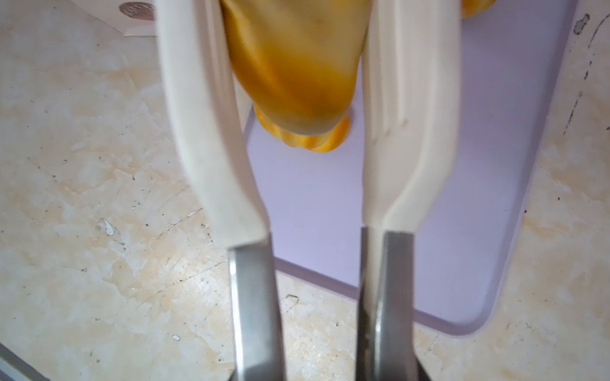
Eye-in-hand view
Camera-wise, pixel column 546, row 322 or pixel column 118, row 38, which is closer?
Pixel column 546, row 322.
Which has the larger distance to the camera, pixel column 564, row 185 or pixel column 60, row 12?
Pixel column 60, row 12.
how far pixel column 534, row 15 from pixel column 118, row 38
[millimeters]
Around 422 millimeters.
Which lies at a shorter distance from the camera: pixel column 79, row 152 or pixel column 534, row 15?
Pixel column 534, row 15.
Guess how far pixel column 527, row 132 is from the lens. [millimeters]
Around 262 millimeters.
